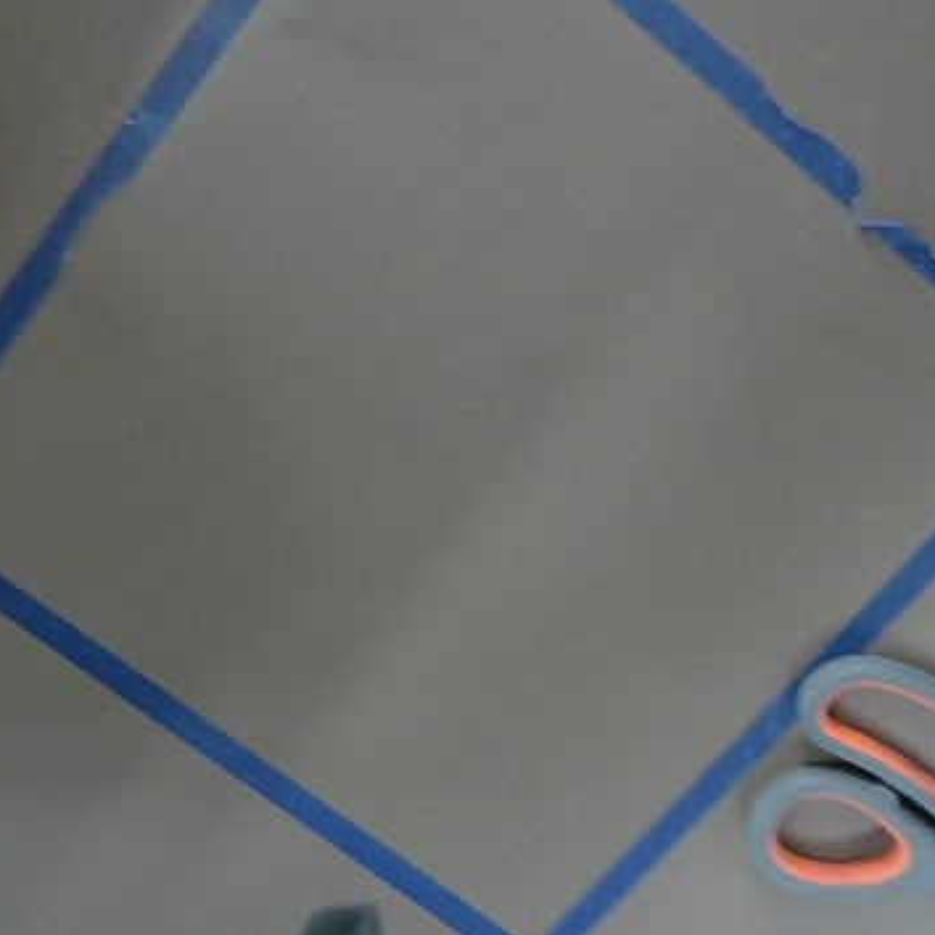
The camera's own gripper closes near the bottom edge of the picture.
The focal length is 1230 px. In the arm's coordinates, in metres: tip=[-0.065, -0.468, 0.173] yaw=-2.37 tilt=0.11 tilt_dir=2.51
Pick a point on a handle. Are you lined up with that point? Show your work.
Handle: at (835, 833)
Spot straight below the gripper: (689, 554)
Offset right in the image ≈ 0.042 m
Offset up in the image ≈ -0.089 m
Image right, in the arm's axes = (cos(yaw), sin(yaw)) = (cos(-2.37), sin(-2.37)) = (-0.717, -0.697)
Image up, in the arm's axes = (-sin(yaw), cos(yaw)) = (0.697, -0.717)
Move = offset right · image right + offset up · image up = 0.042 · (-0.717, -0.697) + (-0.089) · (0.697, -0.717) = (-0.092, 0.035) m
Goal = tip + move = (-0.065, -0.468) + (-0.092, 0.035) = (-0.157, -0.433) m
Distance to move = √((-0.092)² + 0.035²) = 0.098 m
Lined up (within 0.02 m)? 0.098 ≥ 0.02, so no
